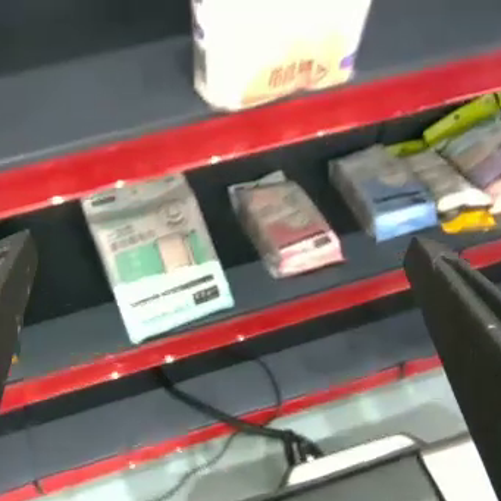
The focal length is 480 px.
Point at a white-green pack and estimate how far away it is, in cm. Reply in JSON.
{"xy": [166, 278], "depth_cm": 72.0}
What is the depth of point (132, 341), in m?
0.70
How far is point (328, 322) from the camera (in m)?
1.12
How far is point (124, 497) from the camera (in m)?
1.06
